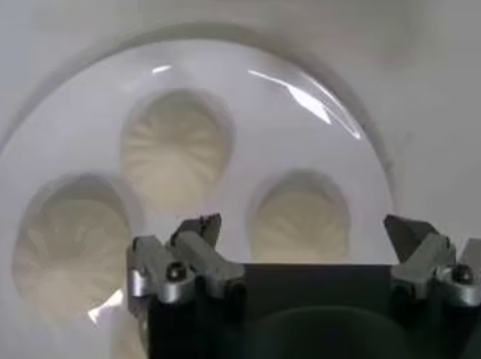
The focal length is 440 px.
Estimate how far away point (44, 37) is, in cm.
34.7
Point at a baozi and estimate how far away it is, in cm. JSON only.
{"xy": [301, 222], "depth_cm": 35.9}
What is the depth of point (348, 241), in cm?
36.4
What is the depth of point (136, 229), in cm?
33.5
